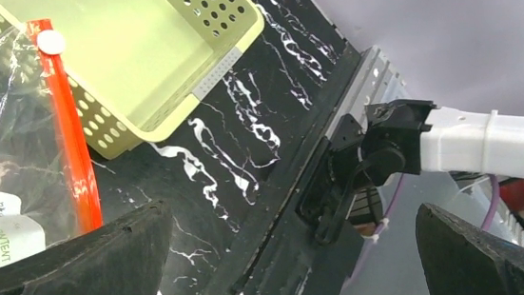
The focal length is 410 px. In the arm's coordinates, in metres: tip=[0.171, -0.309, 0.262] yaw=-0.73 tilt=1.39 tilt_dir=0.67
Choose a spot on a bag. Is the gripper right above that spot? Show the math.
Bag: pixel (2, 194)
Going straight down, the gripper lands at: (81, 286)
Gap right in the picture ≈ -0.075 m
Gap up in the picture ≈ 0.030 m
Picture right, in the arm's axes = (cos(yaw), sin(yaw)) = (cos(-0.73), sin(-0.73)) = (0.745, -0.667)
Picture up, in the arm's axes = (-sin(yaw), cos(yaw)) = (0.667, 0.745)
Move = gap right × picture right + gap up × picture up = -0.075 × (0.745, -0.667) + 0.030 × (0.667, 0.745) = (-0.036, 0.072) m
Target = tip + move = (0.171, -0.309) + (-0.036, 0.072) = (0.135, -0.237) m
Length of the move = √((-0.036)² + 0.072²) = 0.080 m
Lined up (within 0.02 m)? 0.080 ≥ 0.02, so no
